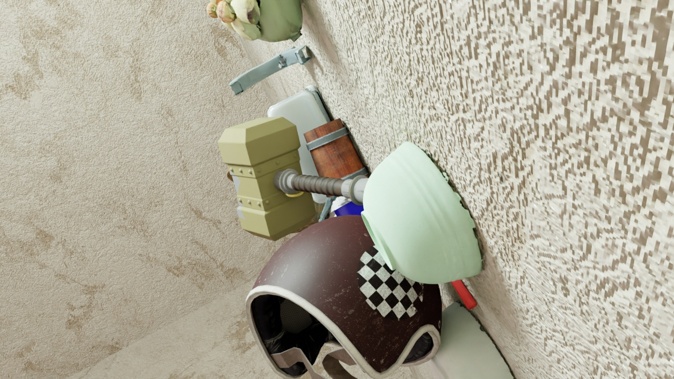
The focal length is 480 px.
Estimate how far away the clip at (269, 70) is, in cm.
80.3
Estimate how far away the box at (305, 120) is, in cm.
91.7
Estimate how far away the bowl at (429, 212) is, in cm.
48.8
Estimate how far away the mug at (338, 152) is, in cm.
81.5
